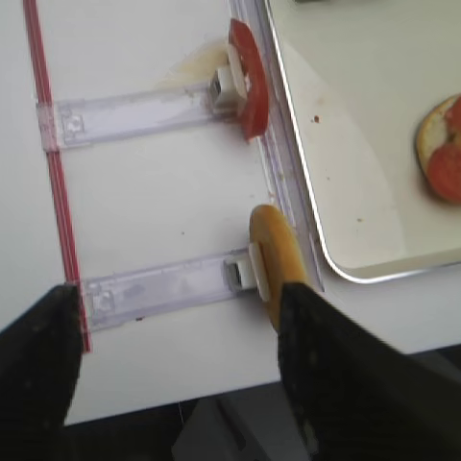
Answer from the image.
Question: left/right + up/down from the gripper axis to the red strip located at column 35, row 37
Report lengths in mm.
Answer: left: 112mm / up: 58mm

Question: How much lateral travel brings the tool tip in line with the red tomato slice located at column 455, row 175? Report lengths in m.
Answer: right: 0.207m

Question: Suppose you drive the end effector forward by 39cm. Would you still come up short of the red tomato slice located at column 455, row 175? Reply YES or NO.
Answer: NO

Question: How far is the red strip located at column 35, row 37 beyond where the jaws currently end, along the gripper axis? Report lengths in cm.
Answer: approximately 29.9cm

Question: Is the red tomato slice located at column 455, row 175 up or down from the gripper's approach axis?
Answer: down

